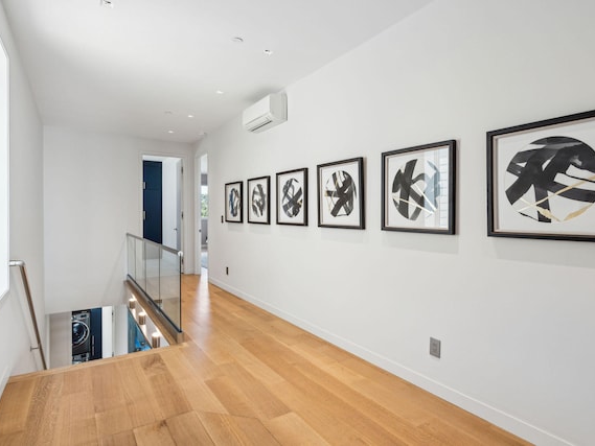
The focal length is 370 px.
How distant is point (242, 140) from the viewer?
17.8ft

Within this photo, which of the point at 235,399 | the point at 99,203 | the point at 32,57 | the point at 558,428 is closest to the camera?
the point at 558,428

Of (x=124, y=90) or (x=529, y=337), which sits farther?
(x=124, y=90)

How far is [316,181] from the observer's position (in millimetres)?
3778

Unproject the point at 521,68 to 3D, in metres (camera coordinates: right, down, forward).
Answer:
(1.25, -0.87, 2.03)

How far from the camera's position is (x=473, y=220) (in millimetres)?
2299

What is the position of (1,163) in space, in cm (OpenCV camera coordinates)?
(-233, -47, 293)

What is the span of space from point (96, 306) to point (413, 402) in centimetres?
638

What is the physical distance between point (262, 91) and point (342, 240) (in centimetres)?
221

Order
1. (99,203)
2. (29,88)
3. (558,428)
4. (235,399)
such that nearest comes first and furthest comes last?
(558,428)
(235,399)
(29,88)
(99,203)

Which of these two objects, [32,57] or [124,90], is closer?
[32,57]

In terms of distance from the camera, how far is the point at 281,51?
132 inches

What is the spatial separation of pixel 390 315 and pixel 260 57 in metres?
2.62

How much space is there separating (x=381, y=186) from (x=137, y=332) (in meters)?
4.56

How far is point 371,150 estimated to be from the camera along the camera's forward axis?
3.06 metres

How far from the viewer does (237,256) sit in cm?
554

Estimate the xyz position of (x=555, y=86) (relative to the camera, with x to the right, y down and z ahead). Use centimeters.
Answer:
(135, -72, 189)

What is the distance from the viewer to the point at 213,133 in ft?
21.5

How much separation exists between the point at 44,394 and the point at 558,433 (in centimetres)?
319

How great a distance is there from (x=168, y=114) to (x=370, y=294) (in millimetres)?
4137

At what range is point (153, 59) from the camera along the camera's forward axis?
3533mm

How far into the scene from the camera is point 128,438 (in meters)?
2.08

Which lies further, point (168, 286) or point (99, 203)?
point (99, 203)
